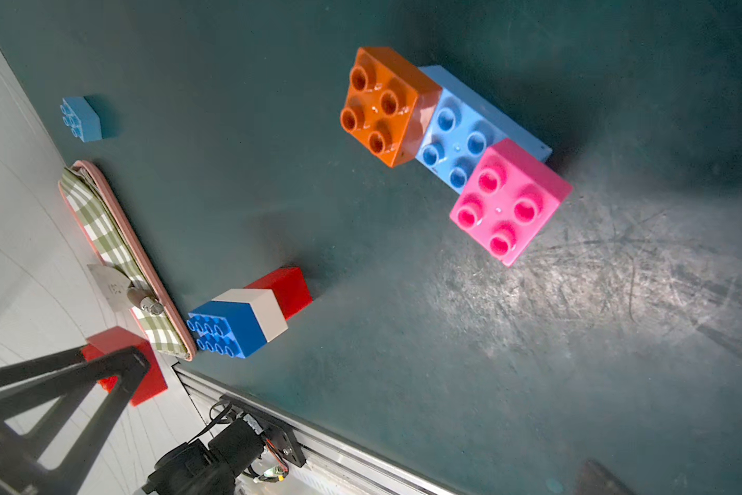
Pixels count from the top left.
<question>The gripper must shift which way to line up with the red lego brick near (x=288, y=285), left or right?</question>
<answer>left</answer>
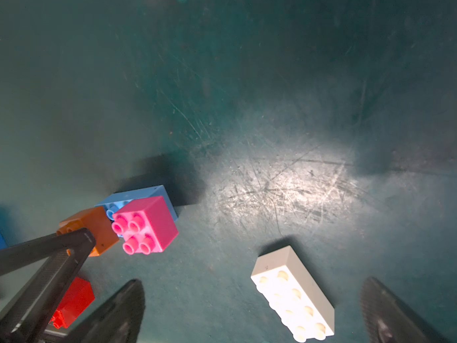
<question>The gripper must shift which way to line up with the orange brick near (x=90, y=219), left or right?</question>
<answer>left</answer>
